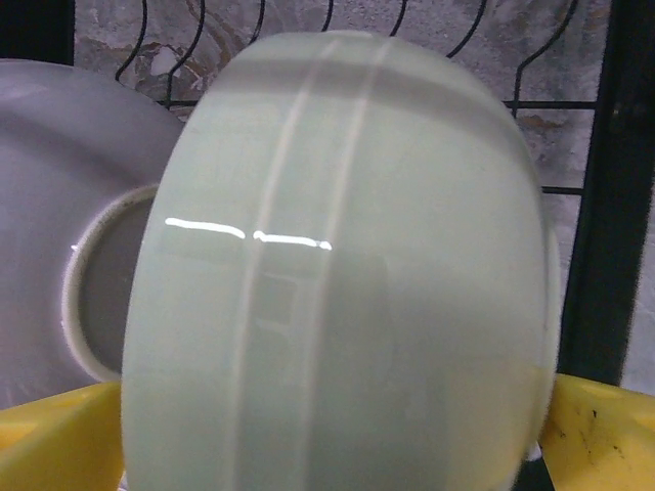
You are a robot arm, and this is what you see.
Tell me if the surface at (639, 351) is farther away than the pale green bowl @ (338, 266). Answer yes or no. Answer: yes
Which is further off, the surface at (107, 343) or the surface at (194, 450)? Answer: the surface at (107, 343)
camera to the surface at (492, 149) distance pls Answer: Maybe 7.3 centimetres.
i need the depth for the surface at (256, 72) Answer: Looks like 7.5 centimetres.
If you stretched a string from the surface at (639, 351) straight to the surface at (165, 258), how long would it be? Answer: About 21.7 centimetres apart.
